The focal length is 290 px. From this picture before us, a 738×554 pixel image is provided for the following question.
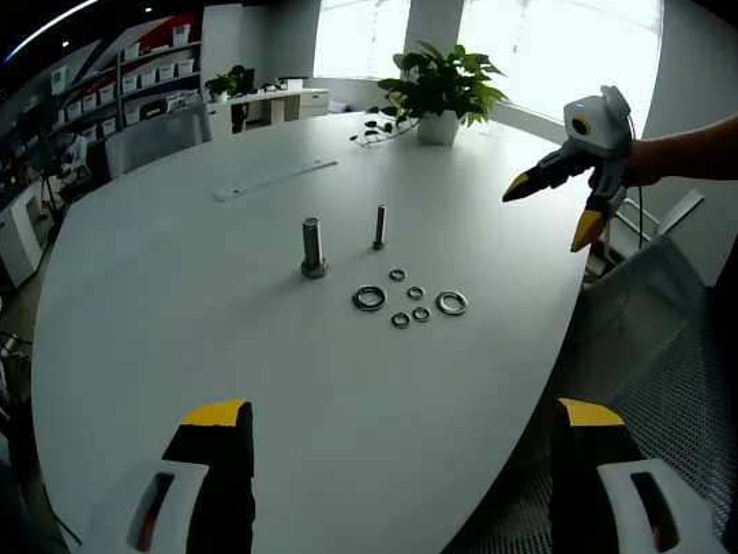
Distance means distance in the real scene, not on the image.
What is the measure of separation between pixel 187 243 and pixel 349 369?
322 millimetres

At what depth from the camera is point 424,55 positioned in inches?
27.69

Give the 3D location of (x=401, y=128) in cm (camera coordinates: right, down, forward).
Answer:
(10.8, -53.0, 93.3)

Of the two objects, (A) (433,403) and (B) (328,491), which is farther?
(A) (433,403)

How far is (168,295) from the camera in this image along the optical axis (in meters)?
0.294

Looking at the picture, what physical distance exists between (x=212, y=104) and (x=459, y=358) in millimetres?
2894

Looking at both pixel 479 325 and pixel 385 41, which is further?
pixel 385 41

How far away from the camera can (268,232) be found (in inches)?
15.86

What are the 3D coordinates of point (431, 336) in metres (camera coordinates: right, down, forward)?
(0.061, 0.058, 0.273)

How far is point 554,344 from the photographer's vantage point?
264mm

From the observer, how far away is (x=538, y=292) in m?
0.330

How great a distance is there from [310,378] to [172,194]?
1.831ft

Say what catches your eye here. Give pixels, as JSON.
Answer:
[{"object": "mesh chair", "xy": [636, 344]}]

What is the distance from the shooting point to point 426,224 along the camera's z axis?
44.2 centimetres

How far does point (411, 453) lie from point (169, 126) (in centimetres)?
121.4

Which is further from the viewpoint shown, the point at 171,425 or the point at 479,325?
the point at 479,325

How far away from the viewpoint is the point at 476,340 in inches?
10.64

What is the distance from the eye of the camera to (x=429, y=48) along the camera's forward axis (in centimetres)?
69.3
